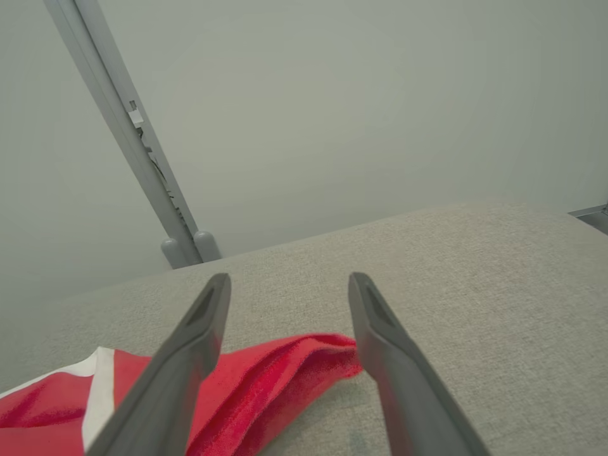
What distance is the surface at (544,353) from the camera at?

0.189 m.

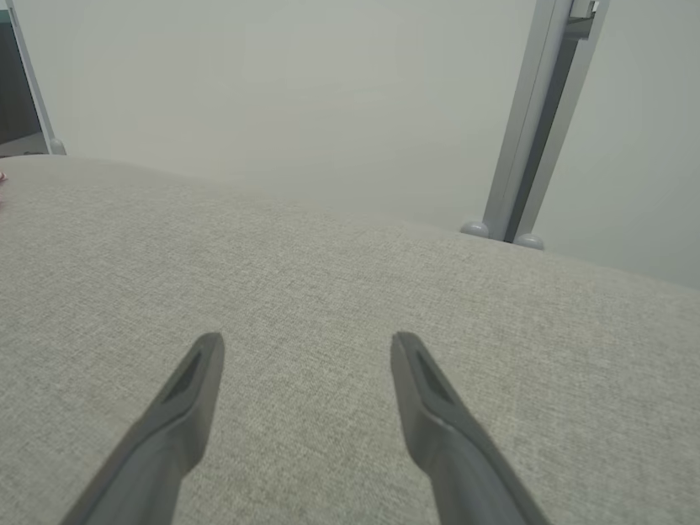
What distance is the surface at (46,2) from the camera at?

0.758 m.

